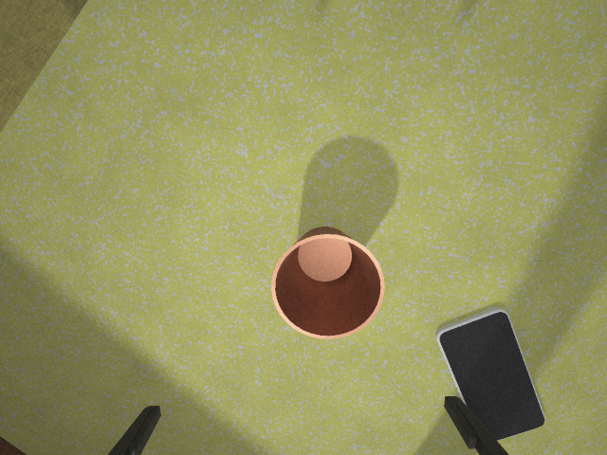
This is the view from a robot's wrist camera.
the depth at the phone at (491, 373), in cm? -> About 33.3 cm.
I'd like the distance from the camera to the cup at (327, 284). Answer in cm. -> About 31.5 cm.
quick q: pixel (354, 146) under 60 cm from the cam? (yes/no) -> Yes.
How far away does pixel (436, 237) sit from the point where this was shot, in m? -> About 0.310 m.
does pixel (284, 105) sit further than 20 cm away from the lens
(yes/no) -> Yes.
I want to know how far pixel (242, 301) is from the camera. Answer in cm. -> About 33.6 cm.
